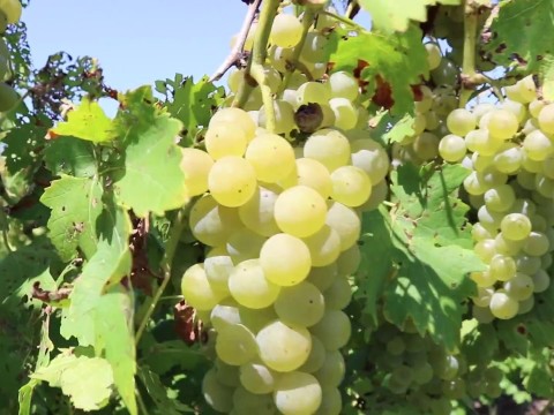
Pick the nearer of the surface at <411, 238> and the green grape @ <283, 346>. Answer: The green grape @ <283, 346>
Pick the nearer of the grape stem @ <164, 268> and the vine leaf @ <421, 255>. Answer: The grape stem
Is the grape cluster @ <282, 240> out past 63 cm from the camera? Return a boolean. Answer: False
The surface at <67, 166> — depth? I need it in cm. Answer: Approximately 46.1 cm
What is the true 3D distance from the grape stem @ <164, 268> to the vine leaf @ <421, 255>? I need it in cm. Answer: Approximately 16.1 cm
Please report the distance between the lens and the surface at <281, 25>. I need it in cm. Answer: Approximately 45.6 cm
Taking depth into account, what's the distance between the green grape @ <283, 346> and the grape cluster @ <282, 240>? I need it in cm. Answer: Approximately 3.7 cm
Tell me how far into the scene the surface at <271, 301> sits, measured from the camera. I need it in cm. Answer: Approximately 41.8 cm
